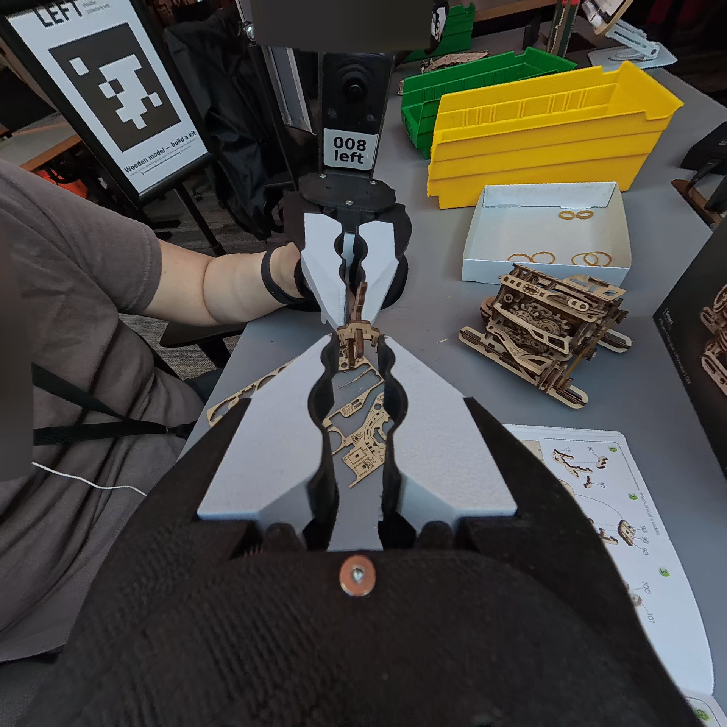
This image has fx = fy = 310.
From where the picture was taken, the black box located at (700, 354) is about 0.248 m away.
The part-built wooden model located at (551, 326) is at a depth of 0.258 m.
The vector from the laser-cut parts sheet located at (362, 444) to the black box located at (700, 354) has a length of 0.291 m.
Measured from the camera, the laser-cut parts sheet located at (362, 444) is 0.288 m away.
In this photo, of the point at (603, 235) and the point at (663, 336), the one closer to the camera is the point at (663, 336).
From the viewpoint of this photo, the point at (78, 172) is 2.117 m away.
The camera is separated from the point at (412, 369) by 0.108 m.
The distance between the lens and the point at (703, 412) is 0.243 m.
